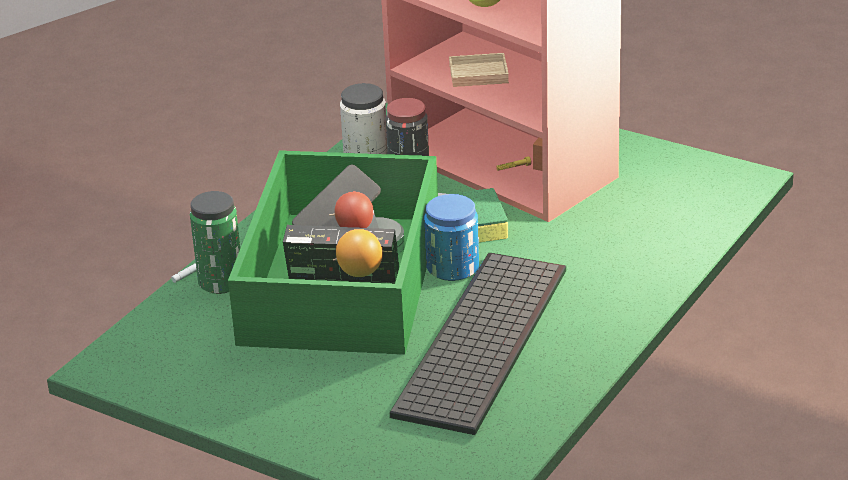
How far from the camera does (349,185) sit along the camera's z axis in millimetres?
3194

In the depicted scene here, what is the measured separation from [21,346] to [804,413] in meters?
1.770

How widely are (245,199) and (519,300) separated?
2.118m

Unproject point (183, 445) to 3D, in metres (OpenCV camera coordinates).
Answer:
(-0.512, 0.438, 4.254)

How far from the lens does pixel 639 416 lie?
4.274m

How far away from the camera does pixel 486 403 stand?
285.5 centimetres

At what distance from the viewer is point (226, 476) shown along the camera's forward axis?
416.2cm

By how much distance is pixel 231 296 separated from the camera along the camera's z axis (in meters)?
2.972

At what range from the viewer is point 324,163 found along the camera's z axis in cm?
325.9

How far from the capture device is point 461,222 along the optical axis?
308.7 cm

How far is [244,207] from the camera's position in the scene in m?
5.052

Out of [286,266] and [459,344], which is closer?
[459,344]

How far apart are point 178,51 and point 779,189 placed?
281.3cm

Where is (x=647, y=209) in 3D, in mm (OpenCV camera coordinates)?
(369, -50, 3298)

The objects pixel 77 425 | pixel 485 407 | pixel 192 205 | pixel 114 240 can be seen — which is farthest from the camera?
pixel 114 240

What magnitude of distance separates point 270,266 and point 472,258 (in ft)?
1.073

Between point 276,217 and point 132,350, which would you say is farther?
point 276,217

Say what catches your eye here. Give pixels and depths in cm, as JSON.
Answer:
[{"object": "sponge", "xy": [488, 214], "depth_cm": 323.5}]
